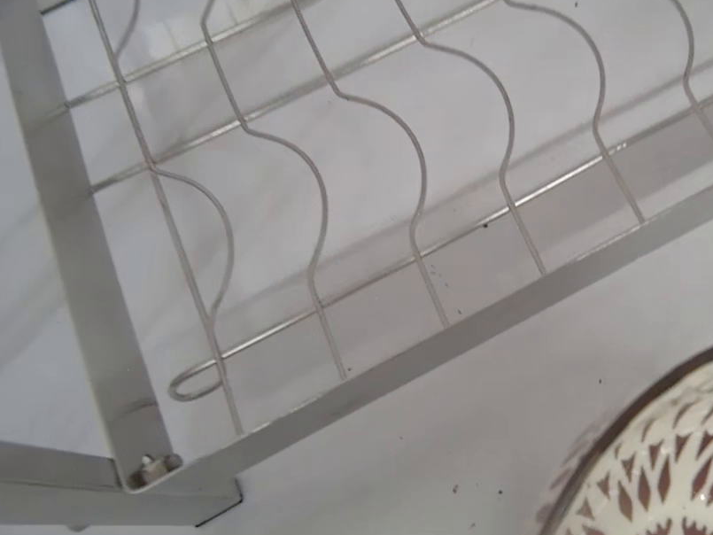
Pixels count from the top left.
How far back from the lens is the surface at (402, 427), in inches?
9.3 in
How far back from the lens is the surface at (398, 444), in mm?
234 mm
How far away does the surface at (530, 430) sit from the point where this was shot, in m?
0.220 m
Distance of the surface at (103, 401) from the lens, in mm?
199 mm
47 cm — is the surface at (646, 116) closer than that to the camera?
Yes
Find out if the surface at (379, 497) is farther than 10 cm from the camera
Yes
